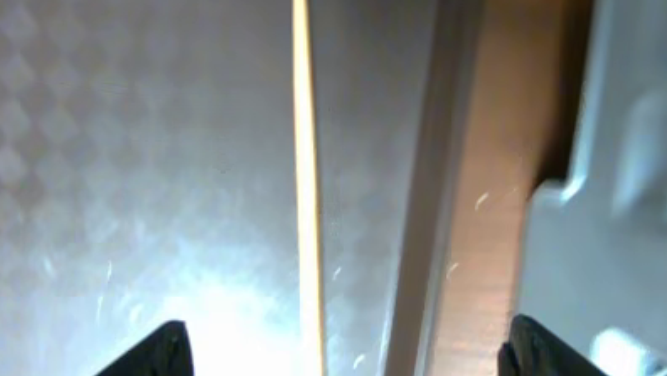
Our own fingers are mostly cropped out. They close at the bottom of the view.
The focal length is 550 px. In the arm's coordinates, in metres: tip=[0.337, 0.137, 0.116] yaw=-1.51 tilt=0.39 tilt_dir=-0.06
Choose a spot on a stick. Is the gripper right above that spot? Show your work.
Stick: pixel (312, 292)
Spot straight below the gripper: (324, 242)
Gap right in the image ≈ -0.004 m
Gap up in the image ≈ -0.020 m
Image right, in the arm's axes = (cos(yaw), sin(yaw)) = (cos(-1.51), sin(-1.51)) = (0.061, -0.998)
Image up, in the arm's axes = (-sin(yaw), cos(yaw)) = (0.998, 0.061)
Move = gap right * image right + gap up * image up = -0.004 * (0.061, -0.998) + (-0.020) * (0.998, 0.061) = (-0.020, 0.003) m
Goal = tip + move = (0.337, 0.137) + (-0.020, 0.003) = (0.317, 0.140) m
Distance to move = sqrt((-0.020)^2 + 0.003^2) = 0.02022 m
Lined up (within 0.02 m)? 0.02022 >= 0.02, so no
